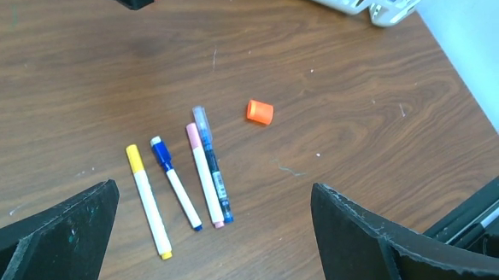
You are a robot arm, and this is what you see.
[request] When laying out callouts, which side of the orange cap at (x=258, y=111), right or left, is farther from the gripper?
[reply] right
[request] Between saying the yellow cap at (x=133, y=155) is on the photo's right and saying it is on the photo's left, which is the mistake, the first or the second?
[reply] the first
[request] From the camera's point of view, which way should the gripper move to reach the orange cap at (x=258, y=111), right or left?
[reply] right
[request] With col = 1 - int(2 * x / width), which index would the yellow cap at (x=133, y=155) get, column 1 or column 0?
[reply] column 1
